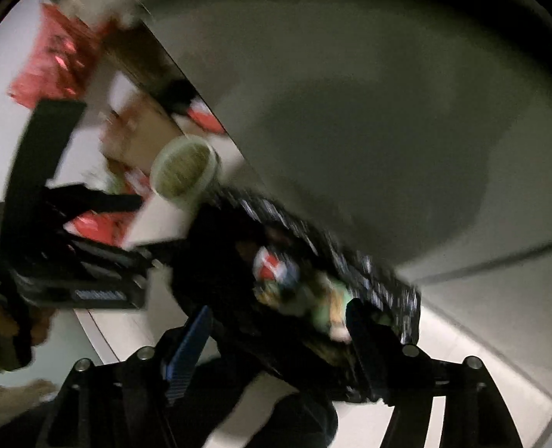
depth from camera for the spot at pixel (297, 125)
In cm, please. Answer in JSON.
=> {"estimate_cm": 21.5}
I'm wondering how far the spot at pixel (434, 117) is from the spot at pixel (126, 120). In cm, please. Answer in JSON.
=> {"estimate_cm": 106.1}
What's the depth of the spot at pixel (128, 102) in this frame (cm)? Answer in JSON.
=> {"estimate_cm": 82.4}
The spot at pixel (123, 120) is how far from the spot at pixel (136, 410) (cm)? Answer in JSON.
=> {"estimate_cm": 108.8}
